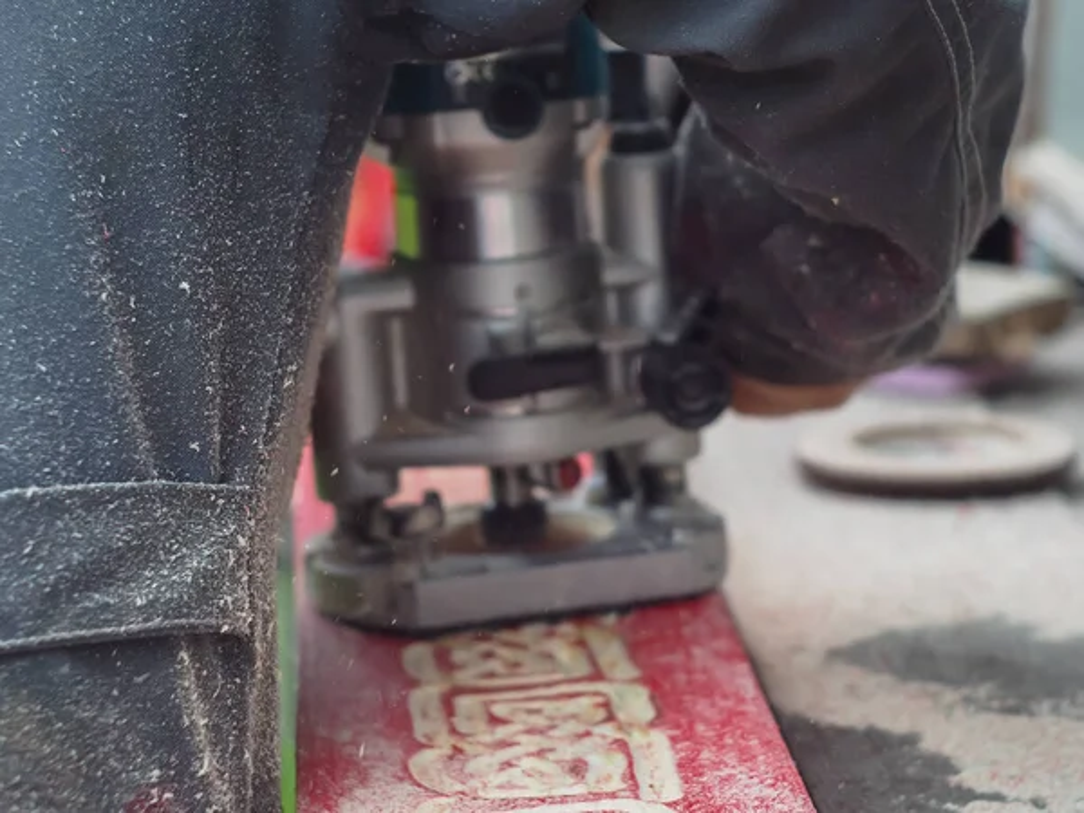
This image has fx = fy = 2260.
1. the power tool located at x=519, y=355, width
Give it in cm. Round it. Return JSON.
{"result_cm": 16}
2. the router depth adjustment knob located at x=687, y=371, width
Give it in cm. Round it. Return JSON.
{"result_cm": 4}
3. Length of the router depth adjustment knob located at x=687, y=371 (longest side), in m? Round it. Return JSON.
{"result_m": 0.05}
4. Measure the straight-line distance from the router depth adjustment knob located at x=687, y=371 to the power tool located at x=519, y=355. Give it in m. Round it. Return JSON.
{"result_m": 0.07}
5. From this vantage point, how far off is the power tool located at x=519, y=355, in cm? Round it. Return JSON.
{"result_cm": 88}
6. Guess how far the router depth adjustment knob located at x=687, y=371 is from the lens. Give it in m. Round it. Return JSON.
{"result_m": 0.90}
